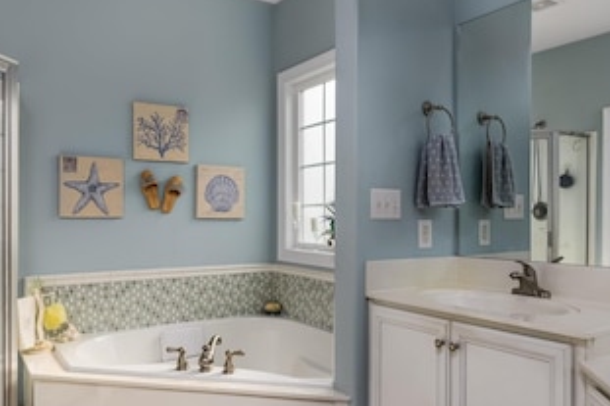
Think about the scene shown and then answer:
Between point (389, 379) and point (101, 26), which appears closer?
point (389, 379)

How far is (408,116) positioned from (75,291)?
201 centimetres

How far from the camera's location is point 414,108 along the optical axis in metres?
2.16

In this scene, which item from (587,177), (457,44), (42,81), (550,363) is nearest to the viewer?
(550,363)

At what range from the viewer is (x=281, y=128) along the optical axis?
339cm

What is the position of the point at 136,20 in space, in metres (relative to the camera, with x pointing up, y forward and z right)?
(1.07, 3.03, -1.00)

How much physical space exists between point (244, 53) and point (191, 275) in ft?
4.87

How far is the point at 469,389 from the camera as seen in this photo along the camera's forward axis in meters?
1.61

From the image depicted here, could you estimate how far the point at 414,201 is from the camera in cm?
215

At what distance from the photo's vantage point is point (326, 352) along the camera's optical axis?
9.23 feet

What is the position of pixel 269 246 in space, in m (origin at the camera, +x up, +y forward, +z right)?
(-0.30, 3.44, -0.24)

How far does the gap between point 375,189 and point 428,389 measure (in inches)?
30.3

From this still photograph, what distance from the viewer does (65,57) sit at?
2820 millimetres

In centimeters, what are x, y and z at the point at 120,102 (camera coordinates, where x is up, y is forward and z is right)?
(58, 297, -107)

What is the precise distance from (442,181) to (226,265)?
1688mm

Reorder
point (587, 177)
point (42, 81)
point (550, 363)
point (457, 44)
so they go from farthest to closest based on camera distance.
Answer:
point (42, 81) → point (457, 44) → point (587, 177) → point (550, 363)

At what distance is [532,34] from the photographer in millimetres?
2049

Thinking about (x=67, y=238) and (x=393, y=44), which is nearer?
(x=393, y=44)

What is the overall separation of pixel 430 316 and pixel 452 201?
52 cm

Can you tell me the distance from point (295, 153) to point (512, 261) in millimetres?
1676

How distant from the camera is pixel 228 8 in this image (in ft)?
11.0

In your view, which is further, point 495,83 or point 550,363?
point 495,83

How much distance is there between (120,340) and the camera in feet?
9.22
